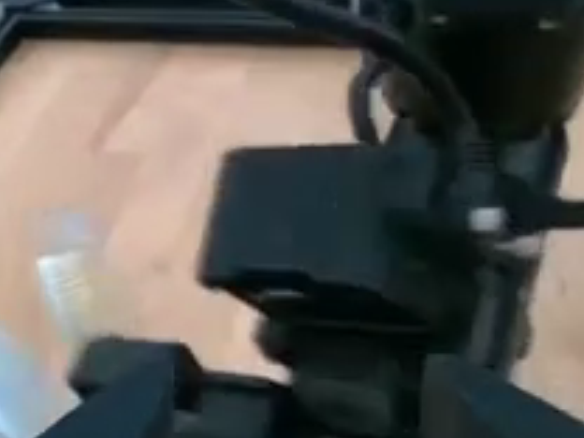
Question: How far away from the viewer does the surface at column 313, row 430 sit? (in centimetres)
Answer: about 24.2cm

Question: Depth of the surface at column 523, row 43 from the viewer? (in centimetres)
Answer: about 21.9cm

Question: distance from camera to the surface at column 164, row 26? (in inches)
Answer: about 29.2in

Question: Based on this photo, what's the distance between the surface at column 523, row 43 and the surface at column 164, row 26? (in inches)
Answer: about 21.9in

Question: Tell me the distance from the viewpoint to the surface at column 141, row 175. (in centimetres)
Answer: about 60.5cm

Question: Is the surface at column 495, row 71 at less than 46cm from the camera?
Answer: yep

